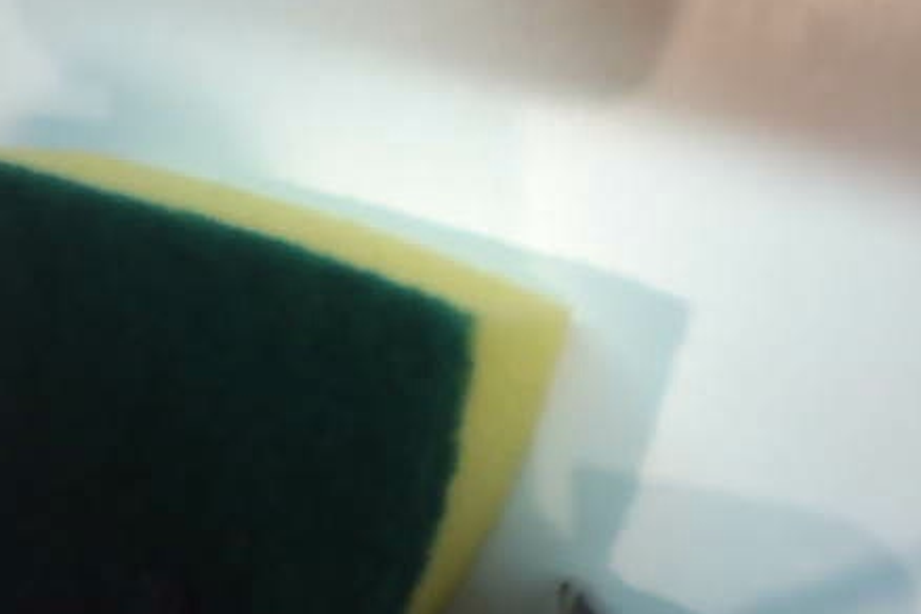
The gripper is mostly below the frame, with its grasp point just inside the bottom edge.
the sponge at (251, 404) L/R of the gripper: left
